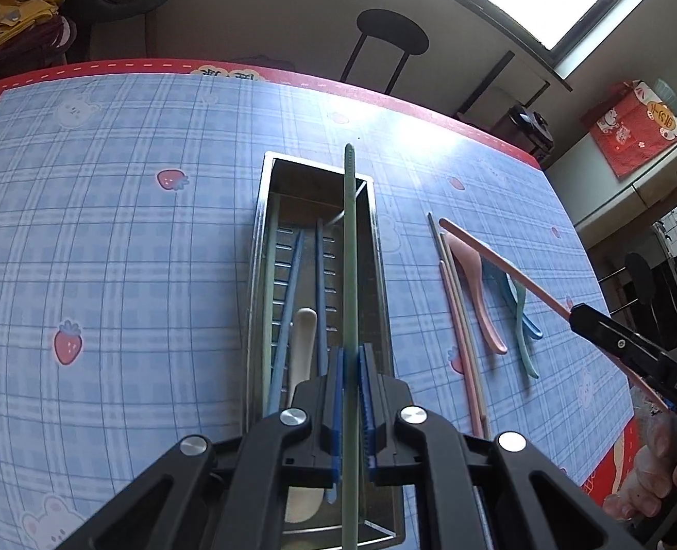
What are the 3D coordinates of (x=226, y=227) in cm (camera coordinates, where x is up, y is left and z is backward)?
(3.8, 9.0, -24.2)

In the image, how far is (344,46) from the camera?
93.8cm

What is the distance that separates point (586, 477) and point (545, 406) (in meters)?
0.164

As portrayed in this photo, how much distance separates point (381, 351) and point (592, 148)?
1965mm

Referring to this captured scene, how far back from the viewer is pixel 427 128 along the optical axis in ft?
1.488

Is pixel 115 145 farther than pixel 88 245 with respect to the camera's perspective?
Yes

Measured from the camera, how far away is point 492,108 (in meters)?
1.322

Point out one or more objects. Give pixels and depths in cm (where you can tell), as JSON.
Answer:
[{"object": "blue checked cloth", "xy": [90, 256], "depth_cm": 18.3}, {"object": "green chopstick", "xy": [350, 277]}, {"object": "cream spoon", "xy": [302, 338], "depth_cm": 21.4}, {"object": "steel tray", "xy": [261, 277]}]

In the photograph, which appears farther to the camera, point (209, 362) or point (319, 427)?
point (209, 362)

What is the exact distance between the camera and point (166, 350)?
18.3 cm

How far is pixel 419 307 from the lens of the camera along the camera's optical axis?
282mm

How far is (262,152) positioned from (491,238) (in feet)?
0.984

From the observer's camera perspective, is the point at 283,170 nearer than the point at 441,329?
Yes

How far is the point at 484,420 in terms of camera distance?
25.1 centimetres

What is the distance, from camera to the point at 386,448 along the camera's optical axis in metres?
0.070

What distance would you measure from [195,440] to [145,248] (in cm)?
18.8

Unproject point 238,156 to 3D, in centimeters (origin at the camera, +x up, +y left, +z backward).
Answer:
(11.3, 9.6, -27.8)

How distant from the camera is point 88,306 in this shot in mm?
170
